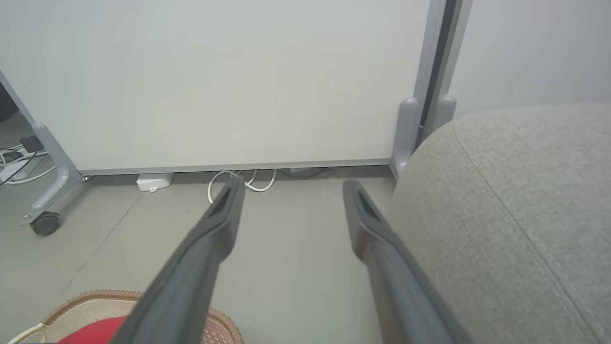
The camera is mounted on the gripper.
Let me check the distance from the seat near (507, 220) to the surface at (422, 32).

43.3 centimeters

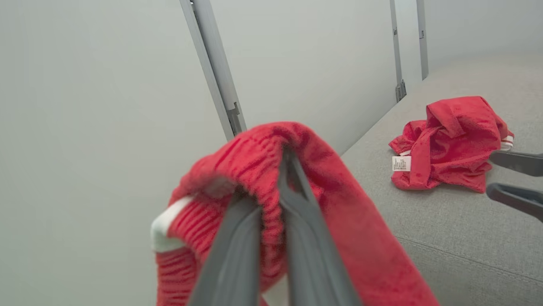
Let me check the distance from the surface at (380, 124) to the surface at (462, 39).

89.3 centimeters

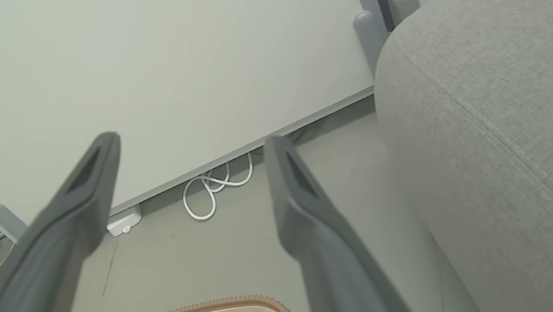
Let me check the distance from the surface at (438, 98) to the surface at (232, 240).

53.3 centimeters

